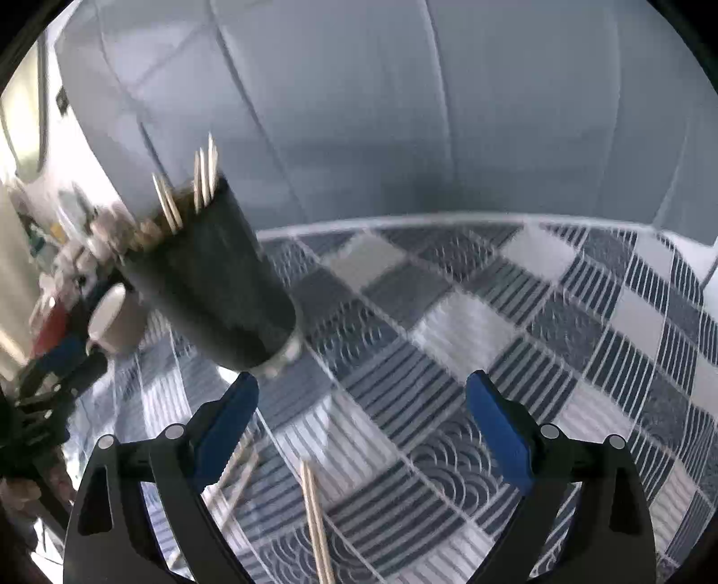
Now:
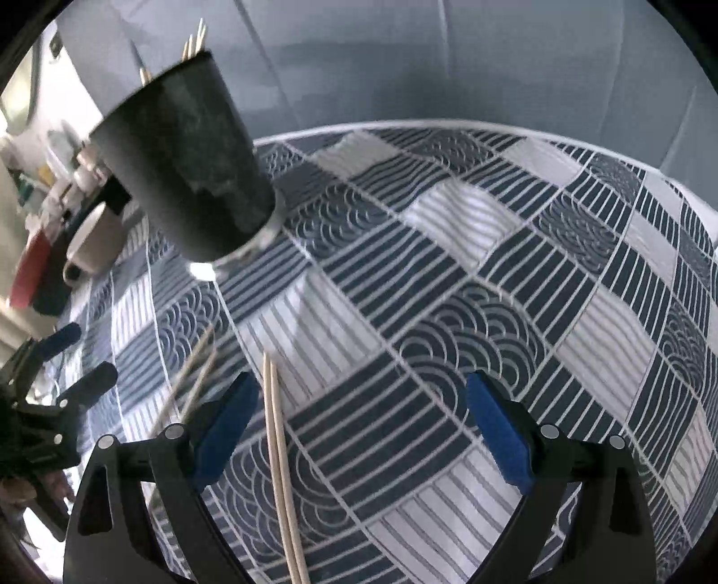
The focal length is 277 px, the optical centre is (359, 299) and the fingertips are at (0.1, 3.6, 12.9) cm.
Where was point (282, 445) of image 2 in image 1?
[321, 528]
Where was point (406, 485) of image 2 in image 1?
[417, 553]
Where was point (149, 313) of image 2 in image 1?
[184, 409]
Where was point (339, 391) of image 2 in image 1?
[364, 489]
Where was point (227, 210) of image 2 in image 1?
[256, 335]
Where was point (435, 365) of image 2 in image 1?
[439, 468]
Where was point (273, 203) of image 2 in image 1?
[293, 318]
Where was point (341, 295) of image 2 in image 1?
[362, 413]
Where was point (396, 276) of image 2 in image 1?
[406, 395]
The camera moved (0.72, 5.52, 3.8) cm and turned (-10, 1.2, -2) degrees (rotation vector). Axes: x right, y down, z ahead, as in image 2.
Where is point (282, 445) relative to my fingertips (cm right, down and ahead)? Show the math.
Same point in image 1: (321, 528)
Lens distortion: too large to triangulate
Estimated depth ≈ 13.5 cm
Right of the camera ≈ -4.3 cm
Down from the camera ≈ 8.2 cm
From the fingertips = (right, down, depth) - fingertips = (-4.3, 8.2, 13.5) - (0.1, 3.6, 12.9) = (-4.4, 4.6, 0.6) cm
Between the fingers? no
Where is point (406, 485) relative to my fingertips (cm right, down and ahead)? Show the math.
Same point in image 1: (417, 553)
Lens distortion: too large to triangulate
Estimated depth ≈ 11.6 cm
Right of the camera ≈ 2.4 cm
Down from the camera ≈ 9.5 cm
From the fingertips = (right, down, depth) - fingertips = (2.4, 9.5, 11.6) - (0.1, 3.6, 12.9) = (2.3, 5.9, -1.3) cm
Between the fingers? no
